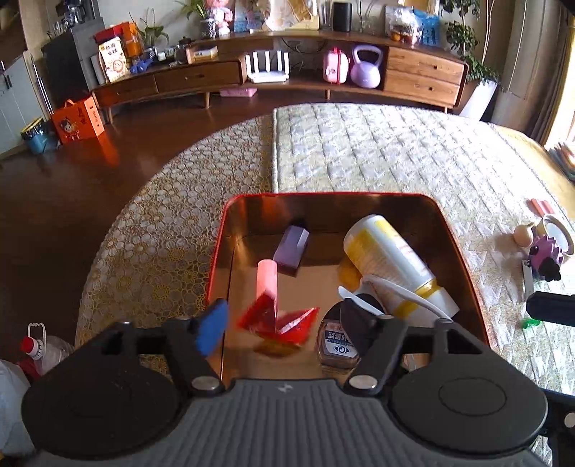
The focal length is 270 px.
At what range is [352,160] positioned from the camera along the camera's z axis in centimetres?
34.8

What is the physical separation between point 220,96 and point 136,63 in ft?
2.303

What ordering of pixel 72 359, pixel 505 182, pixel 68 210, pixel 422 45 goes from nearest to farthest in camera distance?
pixel 72 359, pixel 505 182, pixel 68 210, pixel 422 45

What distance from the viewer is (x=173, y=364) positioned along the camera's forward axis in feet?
0.221

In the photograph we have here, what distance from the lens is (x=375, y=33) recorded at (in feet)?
4.271

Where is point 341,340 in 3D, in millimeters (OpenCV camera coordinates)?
(40, 71, 177)

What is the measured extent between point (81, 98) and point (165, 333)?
224.0 centimetres

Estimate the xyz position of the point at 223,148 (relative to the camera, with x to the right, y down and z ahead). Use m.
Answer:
(-0.093, -0.137, 0.385)

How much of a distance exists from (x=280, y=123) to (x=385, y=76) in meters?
1.276

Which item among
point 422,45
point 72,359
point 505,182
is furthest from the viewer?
point 422,45

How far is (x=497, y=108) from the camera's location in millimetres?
1258

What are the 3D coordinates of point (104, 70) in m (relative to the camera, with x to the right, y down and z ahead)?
(-1.254, -1.174, 1.277)

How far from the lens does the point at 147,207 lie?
0.311m

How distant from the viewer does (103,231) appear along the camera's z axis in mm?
988

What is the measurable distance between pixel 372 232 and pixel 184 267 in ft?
0.586

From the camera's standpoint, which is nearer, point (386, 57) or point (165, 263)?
point (165, 263)

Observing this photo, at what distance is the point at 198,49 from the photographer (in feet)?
4.179

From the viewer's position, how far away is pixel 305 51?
1.476 m

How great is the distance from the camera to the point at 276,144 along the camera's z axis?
372 mm

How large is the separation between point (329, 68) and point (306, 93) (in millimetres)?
356

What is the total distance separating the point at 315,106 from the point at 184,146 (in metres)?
1.102

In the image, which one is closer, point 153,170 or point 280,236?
point 280,236

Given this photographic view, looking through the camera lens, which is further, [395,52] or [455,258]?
[395,52]
